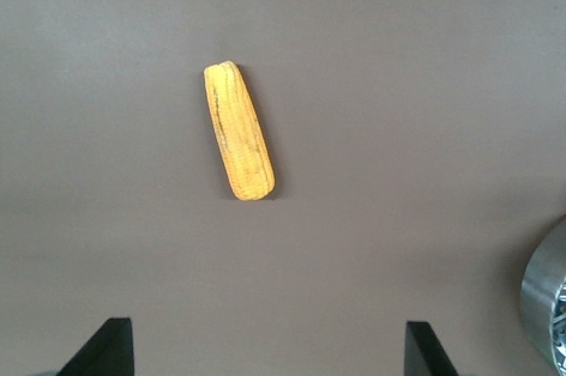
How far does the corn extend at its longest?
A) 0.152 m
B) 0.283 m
A
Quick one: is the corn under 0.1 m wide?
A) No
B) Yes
B
